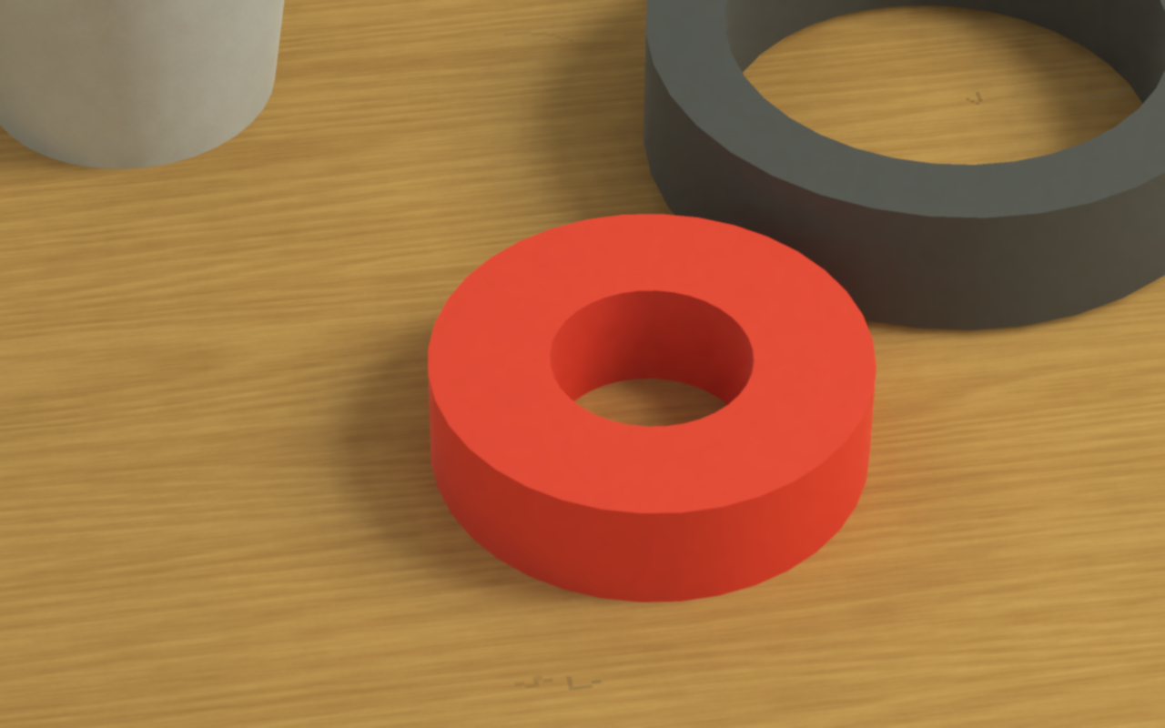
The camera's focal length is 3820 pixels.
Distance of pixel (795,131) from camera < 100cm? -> yep
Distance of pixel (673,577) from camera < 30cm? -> nope
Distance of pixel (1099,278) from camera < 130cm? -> yep
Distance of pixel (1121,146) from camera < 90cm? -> yep
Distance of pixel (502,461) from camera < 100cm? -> yep
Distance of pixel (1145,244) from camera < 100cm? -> yep
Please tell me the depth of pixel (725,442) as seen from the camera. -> approximately 58.3cm
